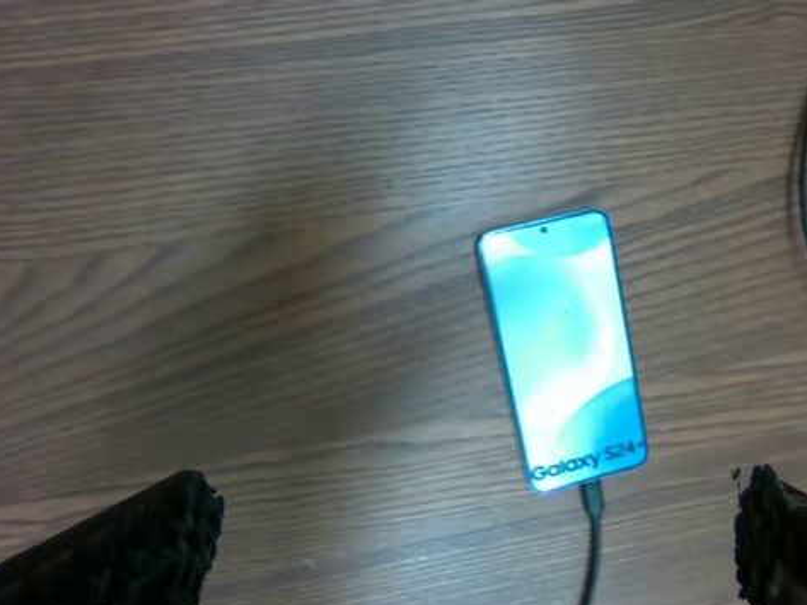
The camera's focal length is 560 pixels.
### Check whether the phone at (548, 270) lies right of the TCP.
Options: No | Yes
Yes

### distance camera the phone
Options: 23 in | 45 in | 6 in | 12 in
12 in

